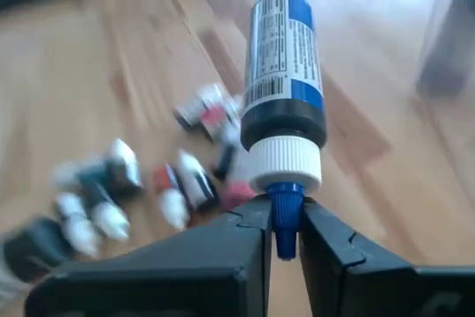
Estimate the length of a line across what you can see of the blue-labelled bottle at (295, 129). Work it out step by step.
Actual size ≈ 3.3 cm
Edge pixels: (242, 129), (325, 129)
Size in the image = 325 - 242 = 83 px
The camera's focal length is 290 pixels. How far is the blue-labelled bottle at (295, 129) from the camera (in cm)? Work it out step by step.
Distance = focal length * actual size / size in the image = 290 * 3.3 / 83 = 11.5 cm
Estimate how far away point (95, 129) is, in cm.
26.1
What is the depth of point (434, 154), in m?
0.204
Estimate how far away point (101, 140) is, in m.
0.253
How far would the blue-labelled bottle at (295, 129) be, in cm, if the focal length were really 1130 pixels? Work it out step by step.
Distance = focal length * actual size / size in the image = 1130 * 3.3 / 83 = 44.9 cm
